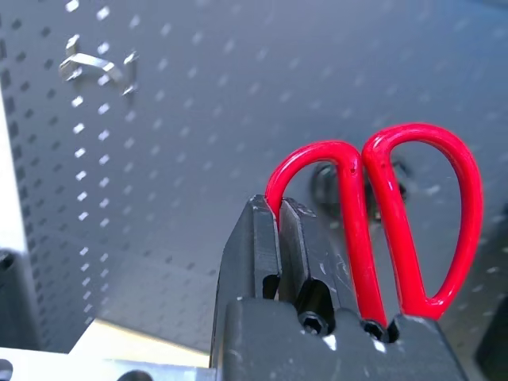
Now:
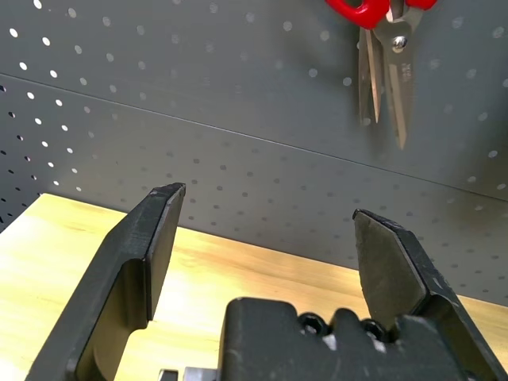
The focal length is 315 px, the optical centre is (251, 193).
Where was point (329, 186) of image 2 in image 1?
hidden
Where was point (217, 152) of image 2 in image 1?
hidden
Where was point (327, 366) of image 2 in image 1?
on the gripper
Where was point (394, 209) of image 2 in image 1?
hidden
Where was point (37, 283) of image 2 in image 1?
out of view
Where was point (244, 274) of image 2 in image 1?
out of view
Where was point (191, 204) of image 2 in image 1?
hidden
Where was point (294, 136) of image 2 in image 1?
hidden
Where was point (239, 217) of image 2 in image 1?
hidden
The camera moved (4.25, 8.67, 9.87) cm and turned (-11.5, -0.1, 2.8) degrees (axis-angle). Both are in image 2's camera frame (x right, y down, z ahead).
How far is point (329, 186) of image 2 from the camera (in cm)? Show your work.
Same point in image 1: hidden, so can't triangulate
Depth: about 26.1 cm
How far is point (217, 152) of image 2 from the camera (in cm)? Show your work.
Same point in image 1: hidden, so can't triangulate
Depth: about 25.7 cm
